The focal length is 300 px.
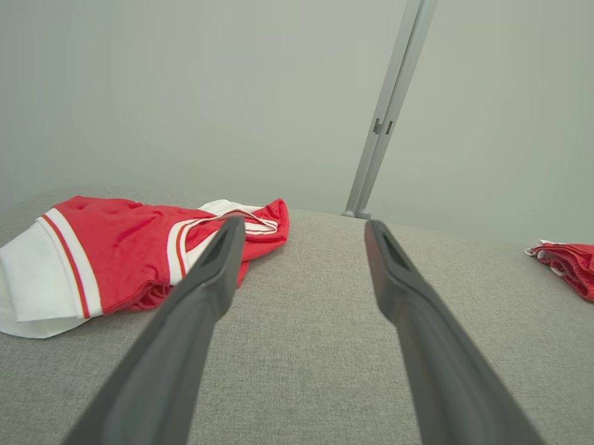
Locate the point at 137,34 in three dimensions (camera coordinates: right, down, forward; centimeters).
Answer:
(-31.9, -37.4, 57.3)

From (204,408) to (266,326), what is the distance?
0.081 metres

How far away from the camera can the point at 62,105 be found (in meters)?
0.613

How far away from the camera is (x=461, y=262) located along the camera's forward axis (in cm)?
43.7

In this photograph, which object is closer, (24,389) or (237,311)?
(24,389)

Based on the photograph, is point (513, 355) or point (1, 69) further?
point (1, 69)

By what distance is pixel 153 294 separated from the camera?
0.823ft

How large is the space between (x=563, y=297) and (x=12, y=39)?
3.432ft

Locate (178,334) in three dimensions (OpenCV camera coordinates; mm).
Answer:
(-25, 24, 64)

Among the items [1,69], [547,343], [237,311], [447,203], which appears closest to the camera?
[237,311]

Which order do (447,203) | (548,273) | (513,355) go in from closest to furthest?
(513,355) → (548,273) → (447,203)

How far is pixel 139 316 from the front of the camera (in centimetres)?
24.8

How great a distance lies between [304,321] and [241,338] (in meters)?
0.060

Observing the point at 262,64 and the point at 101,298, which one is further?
the point at 262,64

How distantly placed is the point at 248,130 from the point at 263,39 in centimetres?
19.2

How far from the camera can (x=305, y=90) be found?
671 millimetres

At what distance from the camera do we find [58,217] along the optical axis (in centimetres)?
24.6

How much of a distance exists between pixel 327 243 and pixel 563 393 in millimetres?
275

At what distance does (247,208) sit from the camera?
404mm

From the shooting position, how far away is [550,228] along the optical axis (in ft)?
3.230

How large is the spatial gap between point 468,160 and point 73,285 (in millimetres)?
901

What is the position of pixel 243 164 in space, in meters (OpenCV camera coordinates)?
(-0.131, -0.144, 0.731)

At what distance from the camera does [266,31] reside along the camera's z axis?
604 mm
